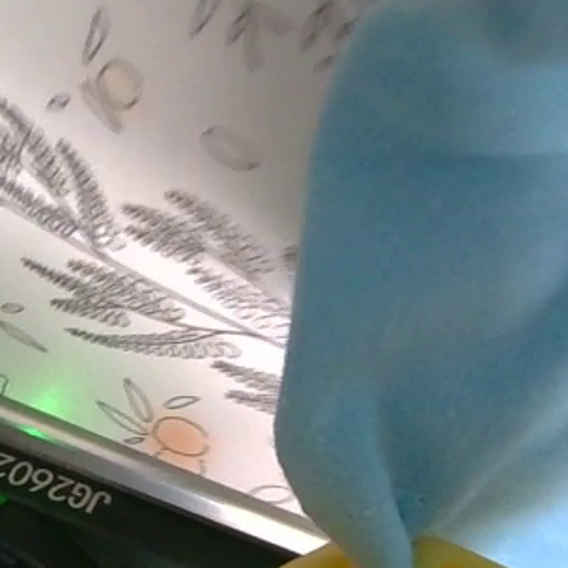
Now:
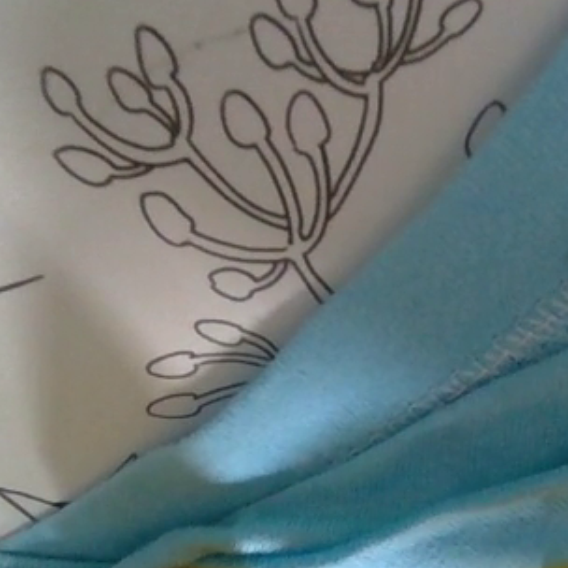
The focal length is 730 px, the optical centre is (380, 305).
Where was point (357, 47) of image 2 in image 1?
out of view
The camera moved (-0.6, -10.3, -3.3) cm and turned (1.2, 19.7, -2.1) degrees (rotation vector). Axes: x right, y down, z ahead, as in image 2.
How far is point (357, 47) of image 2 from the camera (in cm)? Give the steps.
Match in image 1: out of view, so can't triangulate
Depth ≈ 5.7 cm
